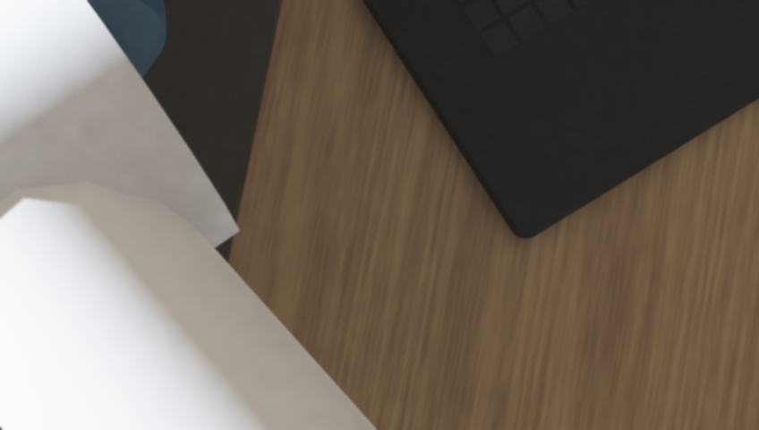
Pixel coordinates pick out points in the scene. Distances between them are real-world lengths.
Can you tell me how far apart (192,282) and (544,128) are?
60.6 cm

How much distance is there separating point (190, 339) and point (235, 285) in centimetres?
2.6

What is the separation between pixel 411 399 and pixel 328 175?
139 millimetres

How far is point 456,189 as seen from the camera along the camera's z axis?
0.926 meters

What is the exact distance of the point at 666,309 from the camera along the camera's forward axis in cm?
91.3

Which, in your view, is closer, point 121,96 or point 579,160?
point 121,96

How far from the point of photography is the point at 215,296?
0.334 m

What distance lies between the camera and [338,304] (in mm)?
913

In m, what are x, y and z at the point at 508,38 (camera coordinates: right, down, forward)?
(0.075, -0.103, 0.931)

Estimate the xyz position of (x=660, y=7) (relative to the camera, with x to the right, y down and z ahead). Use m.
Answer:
(0.165, -0.121, 0.936)

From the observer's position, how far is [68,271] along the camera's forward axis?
0.331 metres

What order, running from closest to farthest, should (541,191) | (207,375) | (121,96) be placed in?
(207,375), (121,96), (541,191)

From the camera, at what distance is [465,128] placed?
92.1 cm

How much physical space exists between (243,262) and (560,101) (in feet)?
0.673

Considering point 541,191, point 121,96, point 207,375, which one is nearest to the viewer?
point 207,375

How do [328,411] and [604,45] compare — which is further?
[604,45]

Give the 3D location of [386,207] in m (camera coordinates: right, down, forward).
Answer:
(0.004, -0.004, 0.924)

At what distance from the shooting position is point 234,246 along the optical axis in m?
0.919

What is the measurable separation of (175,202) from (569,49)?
60.1cm

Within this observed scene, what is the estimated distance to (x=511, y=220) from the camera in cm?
91.1

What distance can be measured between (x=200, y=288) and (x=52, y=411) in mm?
39

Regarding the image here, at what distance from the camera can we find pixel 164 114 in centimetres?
34.9
